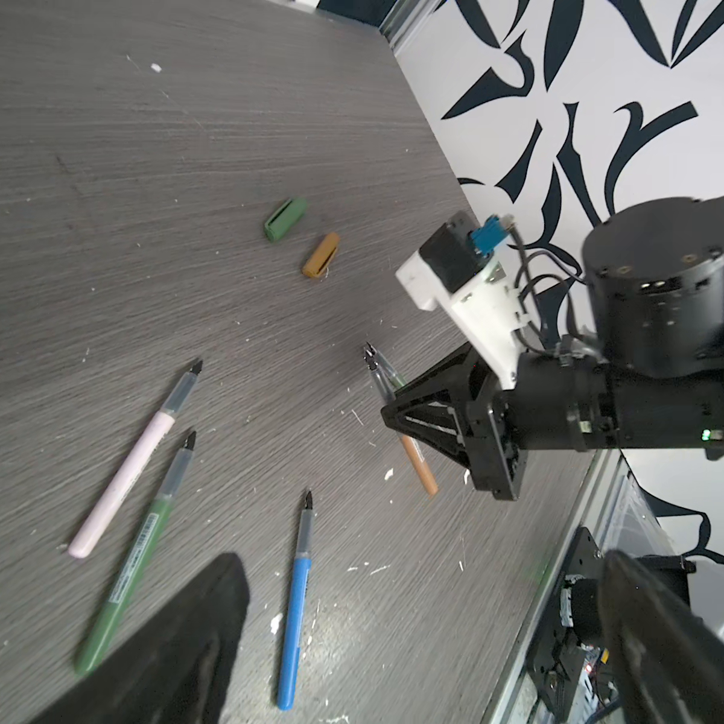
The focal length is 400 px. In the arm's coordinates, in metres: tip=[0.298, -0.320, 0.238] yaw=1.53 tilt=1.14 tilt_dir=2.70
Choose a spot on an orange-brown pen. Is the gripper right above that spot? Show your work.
Orange-brown pen: at (424, 473)
Where the gripper would land: (169, 593)
Gap right in the picture ≈ 0.189 m
Gap up in the picture ≈ 0.092 m
Picture right, in the arm's axes = (cos(yaw), sin(yaw)) = (cos(1.53), sin(1.53)) = (0.041, 0.999)
Picture up, in the arm's axes = (-sin(yaw), cos(yaw)) = (-0.999, 0.041)
Move = gap right × picture right + gap up × picture up = 0.189 × (0.041, 0.999) + 0.092 × (-0.999, 0.041) = (-0.084, 0.193) m
New position = tip + move = (0.298, -0.320) + (-0.084, 0.193) = (0.214, -0.127) m
Distance to move = √((-0.084)² + 0.193²) = 0.210 m
Lined up (within 0.02 m)? 0.210 ≥ 0.02, so no
